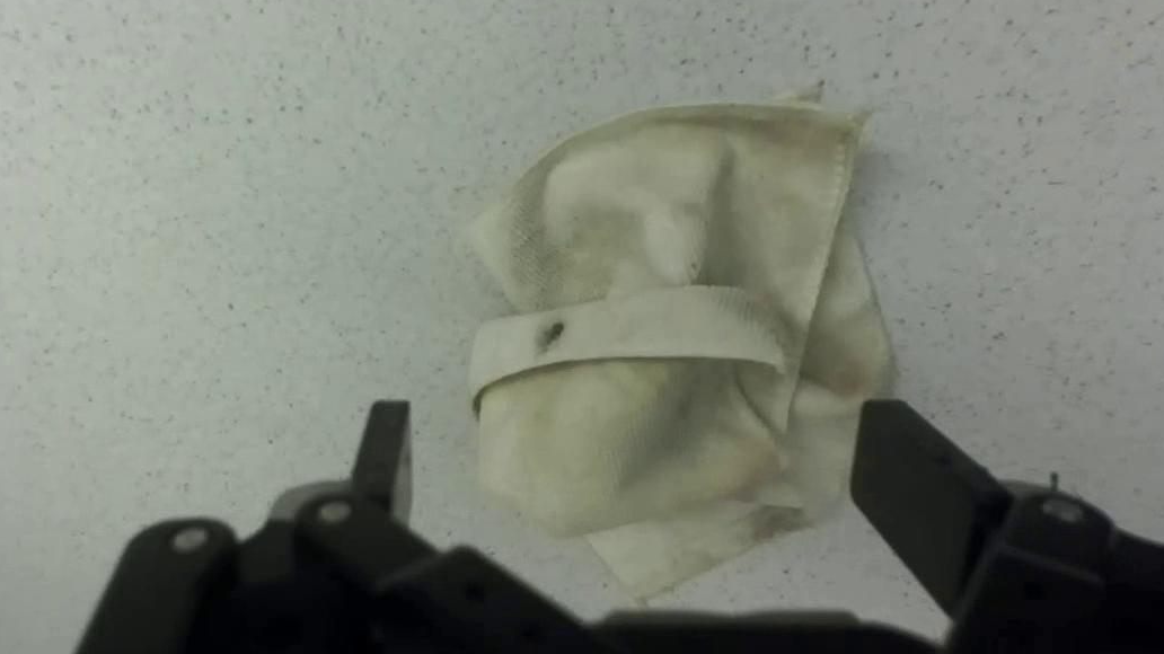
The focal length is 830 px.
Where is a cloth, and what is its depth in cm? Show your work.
Location: (684, 367)
Endpoints: (471, 371), (881, 327)
Span in the image = √((881 − 471)² + (371 − 327)²) = 412 px
True span ≈ 16.1 cm
Depth = focal length × true span ÷ span in the image = 830 × 16.1 ÷ 412 = 32.4 cm
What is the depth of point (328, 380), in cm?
36.7
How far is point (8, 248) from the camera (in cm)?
35.9
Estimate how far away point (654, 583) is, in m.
0.390
